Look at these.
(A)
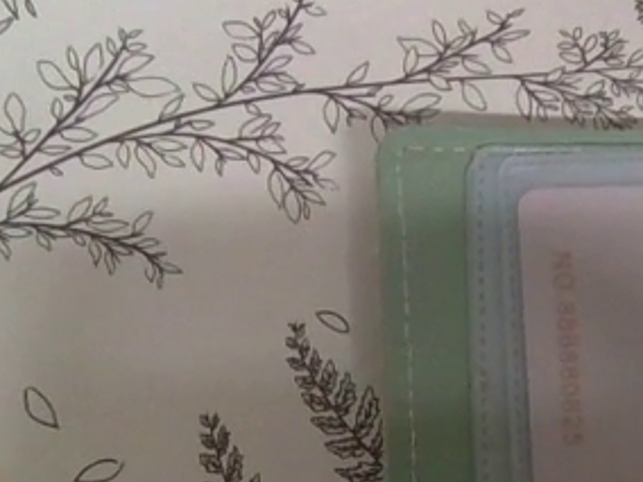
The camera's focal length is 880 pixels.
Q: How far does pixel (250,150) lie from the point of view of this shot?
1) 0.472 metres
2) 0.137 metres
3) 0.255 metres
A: 2) 0.137 metres
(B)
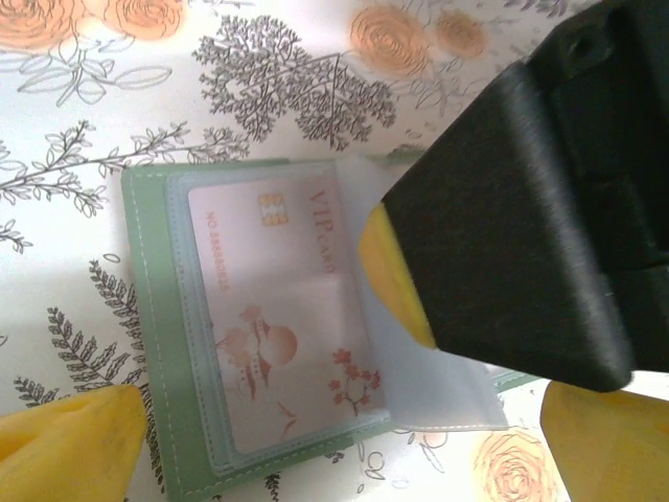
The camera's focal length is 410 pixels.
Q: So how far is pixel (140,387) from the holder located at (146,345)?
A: 0.015 metres.
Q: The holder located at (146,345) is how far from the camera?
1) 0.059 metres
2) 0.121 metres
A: 2) 0.121 metres
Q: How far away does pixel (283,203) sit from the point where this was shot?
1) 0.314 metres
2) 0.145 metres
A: 2) 0.145 metres
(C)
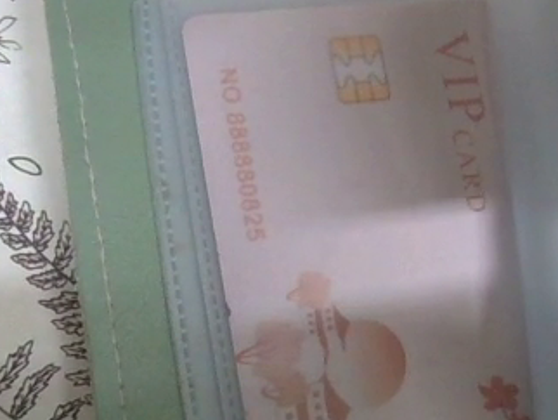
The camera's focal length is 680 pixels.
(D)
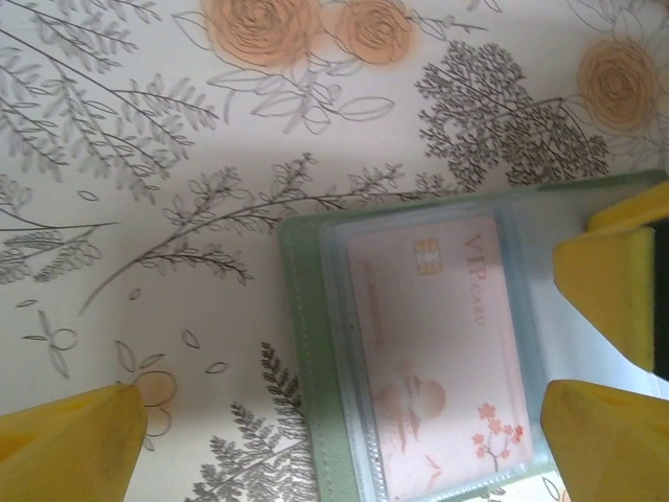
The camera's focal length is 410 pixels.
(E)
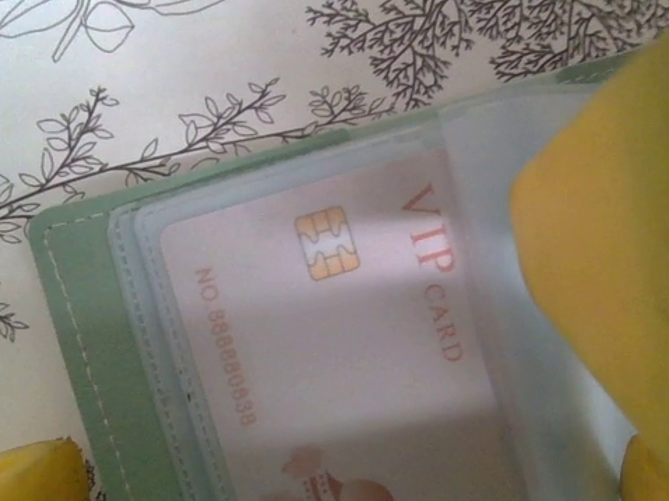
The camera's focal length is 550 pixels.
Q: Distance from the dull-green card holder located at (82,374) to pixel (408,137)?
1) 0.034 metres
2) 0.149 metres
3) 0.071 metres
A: 3) 0.071 metres
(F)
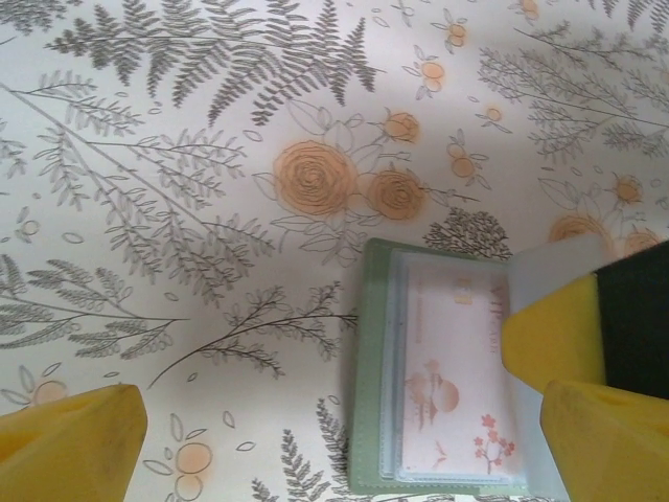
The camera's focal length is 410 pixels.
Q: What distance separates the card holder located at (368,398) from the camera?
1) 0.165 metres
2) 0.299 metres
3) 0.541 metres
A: 1) 0.165 metres
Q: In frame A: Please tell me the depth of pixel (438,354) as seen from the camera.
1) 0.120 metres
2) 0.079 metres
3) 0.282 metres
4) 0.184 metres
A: 1) 0.120 metres
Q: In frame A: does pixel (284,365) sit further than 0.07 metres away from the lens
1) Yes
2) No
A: 1) Yes
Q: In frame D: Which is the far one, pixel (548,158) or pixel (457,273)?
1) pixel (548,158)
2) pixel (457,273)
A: 1) pixel (548,158)
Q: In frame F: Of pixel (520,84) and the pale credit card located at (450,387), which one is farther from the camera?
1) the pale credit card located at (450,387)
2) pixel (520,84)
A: 2) pixel (520,84)
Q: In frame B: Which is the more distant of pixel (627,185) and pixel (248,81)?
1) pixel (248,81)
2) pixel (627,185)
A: 1) pixel (248,81)
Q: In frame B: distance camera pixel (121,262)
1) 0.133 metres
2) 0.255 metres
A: 1) 0.133 metres
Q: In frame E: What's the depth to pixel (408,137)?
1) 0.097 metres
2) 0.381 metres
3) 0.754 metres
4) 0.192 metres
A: 1) 0.097 metres
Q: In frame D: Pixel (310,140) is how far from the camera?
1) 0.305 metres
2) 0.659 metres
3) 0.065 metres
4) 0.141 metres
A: 4) 0.141 metres
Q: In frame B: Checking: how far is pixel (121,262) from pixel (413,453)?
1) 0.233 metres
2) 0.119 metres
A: 2) 0.119 metres
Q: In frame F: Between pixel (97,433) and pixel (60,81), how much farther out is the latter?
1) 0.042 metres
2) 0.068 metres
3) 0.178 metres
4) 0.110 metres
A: 4) 0.110 metres
